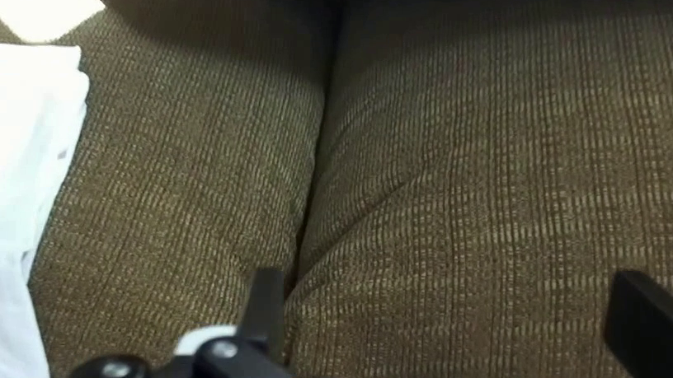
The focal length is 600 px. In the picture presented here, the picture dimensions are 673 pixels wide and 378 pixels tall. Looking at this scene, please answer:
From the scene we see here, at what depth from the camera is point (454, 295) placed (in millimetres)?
306

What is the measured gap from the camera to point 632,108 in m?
0.343

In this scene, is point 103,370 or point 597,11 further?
point 597,11

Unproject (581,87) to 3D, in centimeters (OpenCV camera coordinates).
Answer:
(14.3, -5.9, 36.1)

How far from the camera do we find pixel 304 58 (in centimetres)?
48.7

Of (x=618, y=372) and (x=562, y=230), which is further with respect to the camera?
(x=562, y=230)

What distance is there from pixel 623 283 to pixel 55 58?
35.0 centimetres

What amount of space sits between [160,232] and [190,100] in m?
0.099

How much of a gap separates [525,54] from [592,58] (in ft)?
0.128

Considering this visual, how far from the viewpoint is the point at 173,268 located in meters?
0.346

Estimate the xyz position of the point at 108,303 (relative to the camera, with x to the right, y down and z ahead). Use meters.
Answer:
(-0.126, 0.063, 0.328)

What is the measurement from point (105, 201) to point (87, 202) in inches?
0.40

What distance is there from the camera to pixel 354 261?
336mm

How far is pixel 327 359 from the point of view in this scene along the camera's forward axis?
31.8 cm

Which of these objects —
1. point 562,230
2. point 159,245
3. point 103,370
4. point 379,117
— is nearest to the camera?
point 103,370

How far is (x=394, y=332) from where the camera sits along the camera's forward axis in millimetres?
309

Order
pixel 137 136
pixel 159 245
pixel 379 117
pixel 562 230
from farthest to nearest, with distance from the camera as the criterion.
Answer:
pixel 379 117 → pixel 137 136 → pixel 159 245 → pixel 562 230

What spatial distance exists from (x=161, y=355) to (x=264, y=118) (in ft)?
0.581

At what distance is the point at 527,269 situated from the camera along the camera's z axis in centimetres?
30.4

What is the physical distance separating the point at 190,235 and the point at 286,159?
0.092 meters

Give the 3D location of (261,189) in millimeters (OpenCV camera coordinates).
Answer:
(-49, 0, 398)

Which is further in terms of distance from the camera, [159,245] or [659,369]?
[159,245]

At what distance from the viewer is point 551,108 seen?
35.6 cm
